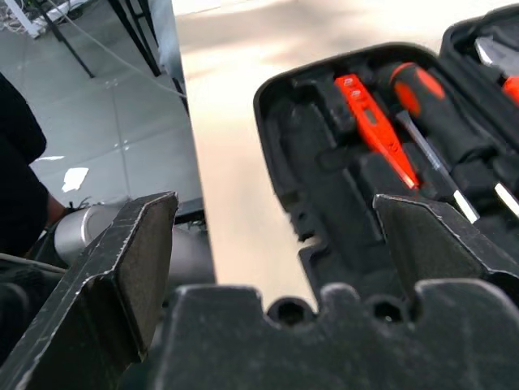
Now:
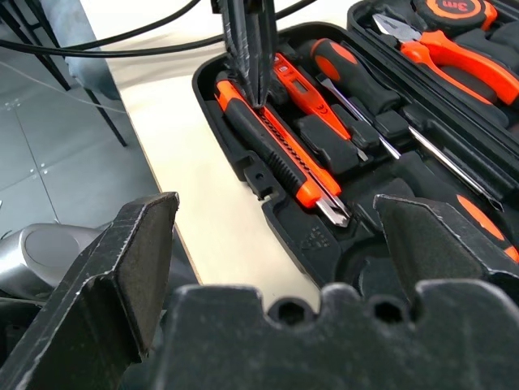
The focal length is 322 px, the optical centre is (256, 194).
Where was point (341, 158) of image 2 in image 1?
hidden
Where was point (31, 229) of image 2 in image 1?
[95, 209]
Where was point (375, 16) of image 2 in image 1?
[478, 40]
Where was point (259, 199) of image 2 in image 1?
[299, 240]
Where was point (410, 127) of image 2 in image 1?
[497, 185]
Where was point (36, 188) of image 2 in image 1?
[116, 163]
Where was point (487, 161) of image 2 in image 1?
out of view
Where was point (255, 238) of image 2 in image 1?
[288, 280]
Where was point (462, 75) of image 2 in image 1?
out of view
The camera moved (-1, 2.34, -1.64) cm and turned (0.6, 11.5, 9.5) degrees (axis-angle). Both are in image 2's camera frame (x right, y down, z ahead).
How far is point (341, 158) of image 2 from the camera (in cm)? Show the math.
In image 1: hidden, so can't triangulate
Depth ≈ 20.9 cm
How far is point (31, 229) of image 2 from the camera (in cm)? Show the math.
In image 1: (95, 209)
Lens distortion: small
With the camera's turn undone = (95, 209) rotated by (-0.6, -11.5, -9.5) degrees = (10, 250)
Disparity in x = 10 - 31 = -21 px
Pixels from centre = 10 - 256 = -246 px
Depth = (focal length · move right - pixels from centre · move ahead) / disparity = (322 · (-1) - (-246) · (-1.64)) / (-21) = (-322 - 403.44) / (-21) = -725.44 / (-21) = 34.5 cm
